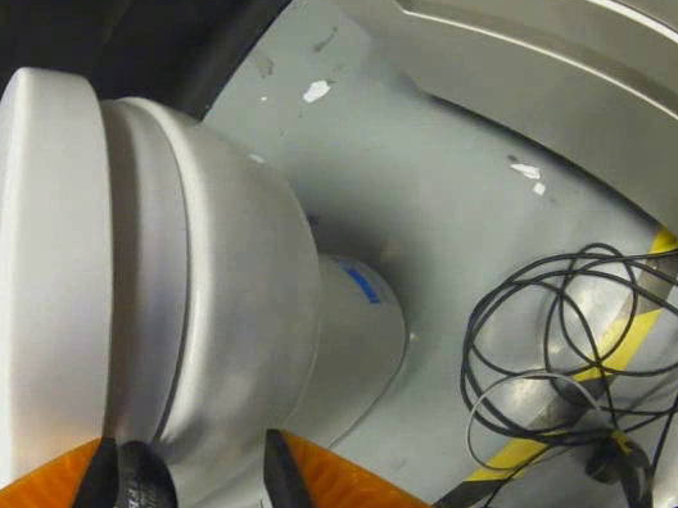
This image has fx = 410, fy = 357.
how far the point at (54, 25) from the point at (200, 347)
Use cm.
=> around 94.9 centimeters
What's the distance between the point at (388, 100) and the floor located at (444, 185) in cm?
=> around 20.1 centimeters
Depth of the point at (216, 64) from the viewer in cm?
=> around 98.3 centimeters
